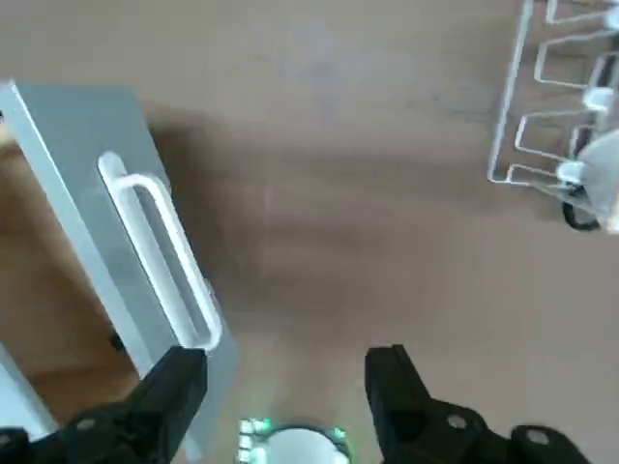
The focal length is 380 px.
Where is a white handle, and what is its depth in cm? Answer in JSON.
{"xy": [121, 183], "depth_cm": 28.4}
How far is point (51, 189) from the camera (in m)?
0.242
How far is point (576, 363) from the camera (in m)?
0.643
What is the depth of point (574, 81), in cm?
48.4
